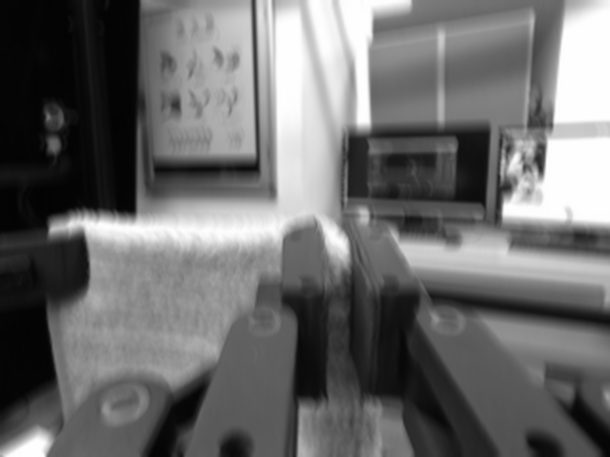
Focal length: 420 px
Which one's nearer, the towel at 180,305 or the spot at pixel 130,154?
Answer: The towel at 180,305.
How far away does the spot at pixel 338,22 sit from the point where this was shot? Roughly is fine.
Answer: 1.8 m.
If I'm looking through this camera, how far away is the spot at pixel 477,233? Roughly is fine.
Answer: 1.7 m.
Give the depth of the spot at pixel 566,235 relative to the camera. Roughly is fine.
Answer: 1.6 m.
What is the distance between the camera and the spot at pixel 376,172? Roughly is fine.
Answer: 1.8 m.
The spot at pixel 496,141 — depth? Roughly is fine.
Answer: 1.7 m.
